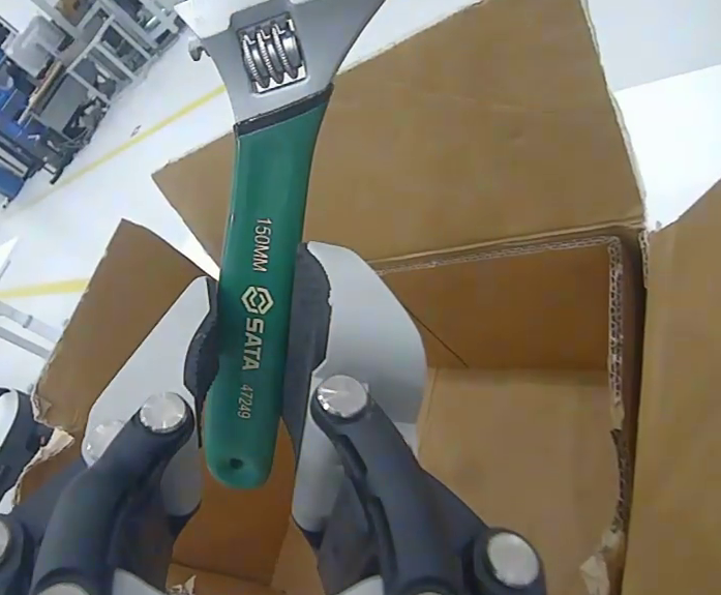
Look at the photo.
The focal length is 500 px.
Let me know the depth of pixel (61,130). 495.9 centimetres.
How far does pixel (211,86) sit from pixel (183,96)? 41.9 centimetres.
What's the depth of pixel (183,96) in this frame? 353.2 centimetres.
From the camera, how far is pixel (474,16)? 21.0 centimetres.
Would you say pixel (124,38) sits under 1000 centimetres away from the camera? Yes.
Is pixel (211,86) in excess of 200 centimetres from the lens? Yes.
